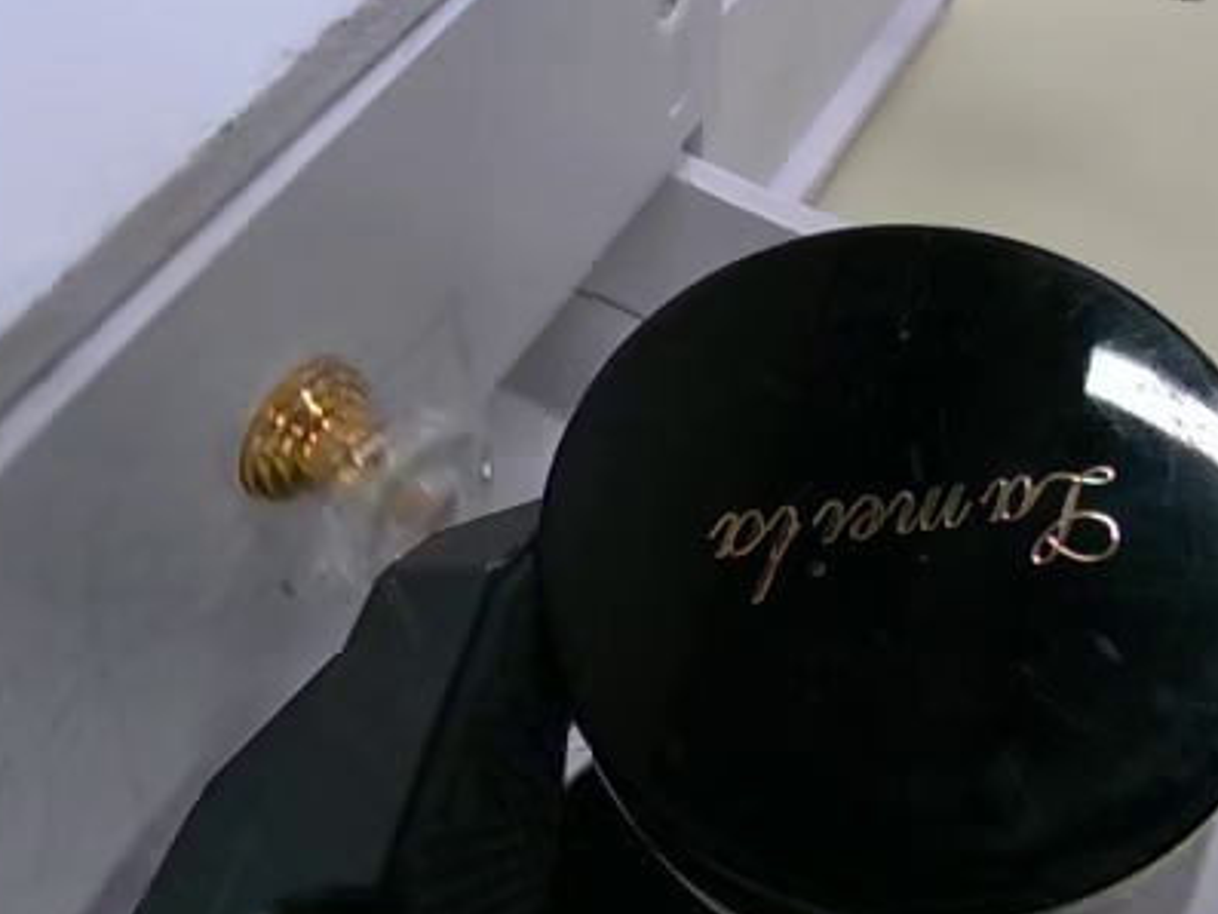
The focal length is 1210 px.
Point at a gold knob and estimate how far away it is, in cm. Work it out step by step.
Position in the image: (314, 424)
Endpoints: (254, 495), (367, 382)
Apparent size = √((367 - 254)² + (495 - 382)²) = 160 px
Physical size ≈ 1.4 cm
Depth = focal length · physical size / apparent size = 1210 · 1.4 / 160 = 10.6 cm
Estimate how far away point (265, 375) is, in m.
0.100
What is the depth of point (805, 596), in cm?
7.5
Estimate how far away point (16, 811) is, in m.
0.094
